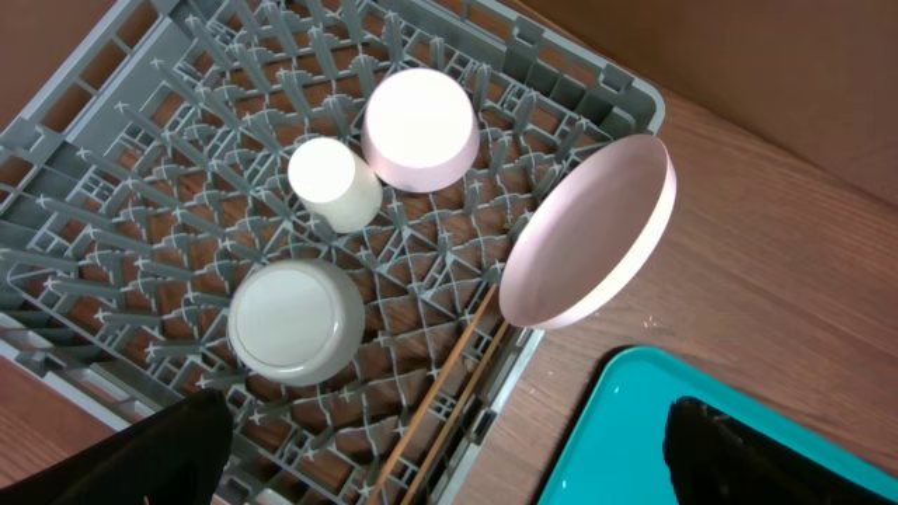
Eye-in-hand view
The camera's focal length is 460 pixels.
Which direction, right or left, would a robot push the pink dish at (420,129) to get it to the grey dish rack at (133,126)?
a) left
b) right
a
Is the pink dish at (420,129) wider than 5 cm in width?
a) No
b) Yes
b
